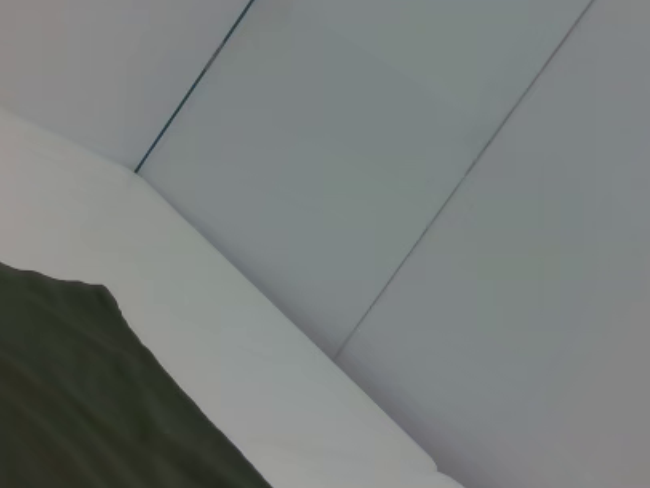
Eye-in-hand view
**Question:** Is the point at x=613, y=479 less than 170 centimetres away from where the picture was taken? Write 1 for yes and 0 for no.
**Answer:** 1

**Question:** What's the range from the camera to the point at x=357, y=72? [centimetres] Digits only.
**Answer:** 115.4

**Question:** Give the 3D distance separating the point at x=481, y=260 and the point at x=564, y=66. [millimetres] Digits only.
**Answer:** 222

